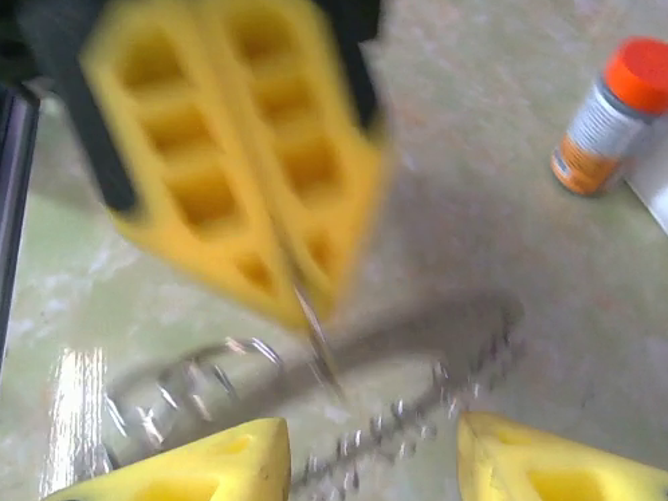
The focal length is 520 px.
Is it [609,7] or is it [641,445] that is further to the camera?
[609,7]

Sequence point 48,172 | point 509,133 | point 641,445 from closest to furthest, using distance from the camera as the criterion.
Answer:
1. point 641,445
2. point 48,172
3. point 509,133

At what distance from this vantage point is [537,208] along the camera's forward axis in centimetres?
38.2

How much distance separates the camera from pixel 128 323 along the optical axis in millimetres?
321

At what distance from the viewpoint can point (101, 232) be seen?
352 millimetres

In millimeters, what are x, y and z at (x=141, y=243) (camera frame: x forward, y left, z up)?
(89, 32, 1)

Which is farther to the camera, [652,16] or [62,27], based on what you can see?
[652,16]

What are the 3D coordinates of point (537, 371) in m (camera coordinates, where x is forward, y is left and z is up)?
(0.318, -0.126, -0.075)

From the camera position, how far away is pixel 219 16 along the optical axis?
0.09 metres

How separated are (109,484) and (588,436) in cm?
30.0

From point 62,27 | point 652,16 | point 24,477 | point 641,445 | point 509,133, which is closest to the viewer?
point 62,27

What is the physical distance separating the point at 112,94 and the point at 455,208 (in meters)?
0.32

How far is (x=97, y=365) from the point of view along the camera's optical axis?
308 mm

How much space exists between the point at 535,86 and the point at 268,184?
0.43m

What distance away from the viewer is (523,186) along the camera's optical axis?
39.2cm

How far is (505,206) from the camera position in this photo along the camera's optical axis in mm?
381

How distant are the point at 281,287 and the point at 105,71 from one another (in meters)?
0.05

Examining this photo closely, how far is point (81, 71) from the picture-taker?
8.6 cm

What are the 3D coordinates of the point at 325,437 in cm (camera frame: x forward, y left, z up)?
(29.3, 0.5, -10.4)

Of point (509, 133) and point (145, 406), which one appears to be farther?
point (509, 133)

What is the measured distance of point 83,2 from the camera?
0.287 feet

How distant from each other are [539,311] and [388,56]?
26.1cm

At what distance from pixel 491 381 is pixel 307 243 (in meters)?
0.26
